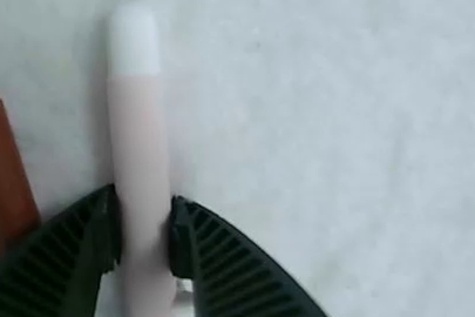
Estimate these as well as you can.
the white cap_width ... 12 mm.
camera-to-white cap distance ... 125 mm.
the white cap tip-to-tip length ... 17 mm.
